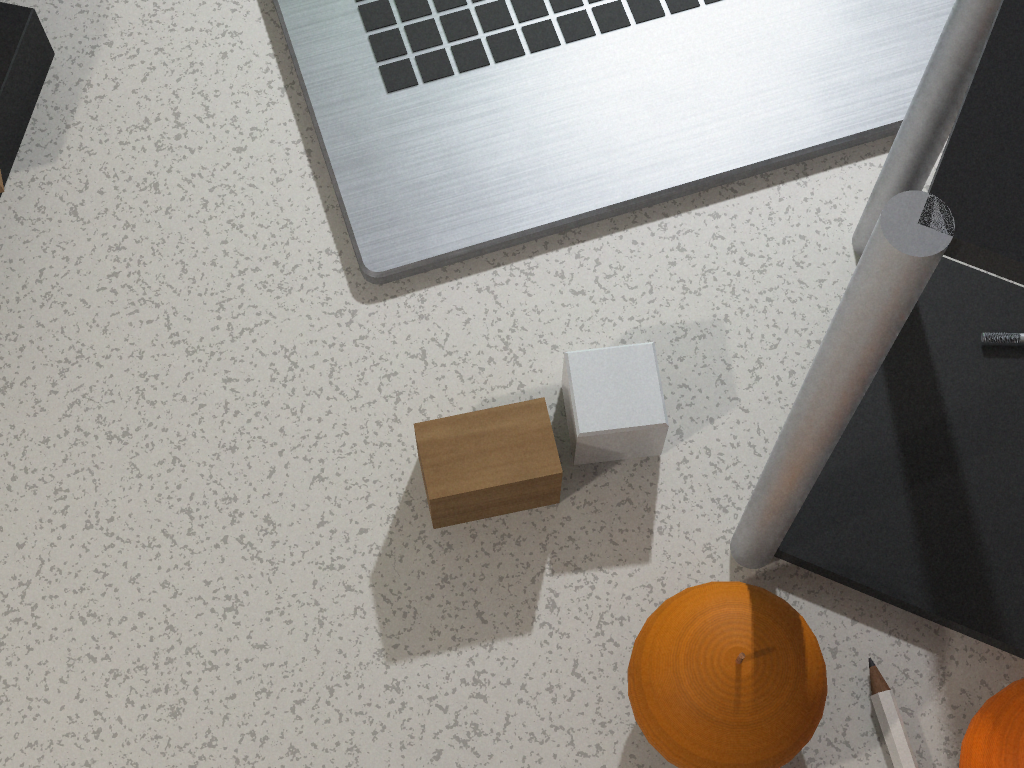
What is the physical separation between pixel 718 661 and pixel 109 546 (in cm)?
28.7

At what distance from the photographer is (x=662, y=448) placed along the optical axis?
2.525 feet

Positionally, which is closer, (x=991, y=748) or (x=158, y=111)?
(x=991, y=748)

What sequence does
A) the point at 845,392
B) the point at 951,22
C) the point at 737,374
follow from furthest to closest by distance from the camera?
the point at 737,374, the point at 951,22, the point at 845,392

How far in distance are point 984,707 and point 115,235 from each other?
0.463 metres

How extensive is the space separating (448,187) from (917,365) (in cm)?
24.2

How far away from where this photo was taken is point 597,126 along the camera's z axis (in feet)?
2.724

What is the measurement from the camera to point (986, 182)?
46.5 cm

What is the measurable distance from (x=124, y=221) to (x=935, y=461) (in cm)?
40.9

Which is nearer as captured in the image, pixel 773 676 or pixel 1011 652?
pixel 773 676

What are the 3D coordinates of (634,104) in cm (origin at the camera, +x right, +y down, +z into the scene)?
(6.2, -14.1, 83.5)

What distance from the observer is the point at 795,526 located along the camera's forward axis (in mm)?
755

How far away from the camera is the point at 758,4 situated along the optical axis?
2.813ft

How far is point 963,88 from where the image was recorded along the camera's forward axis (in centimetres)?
66.9

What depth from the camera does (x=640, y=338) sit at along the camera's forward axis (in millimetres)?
801

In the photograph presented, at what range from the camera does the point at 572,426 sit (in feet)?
2.485

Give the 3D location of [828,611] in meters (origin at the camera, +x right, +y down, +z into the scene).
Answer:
(0.144, 0.103, 0.752)

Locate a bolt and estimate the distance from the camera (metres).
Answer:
[1002, 337], 0.783 metres
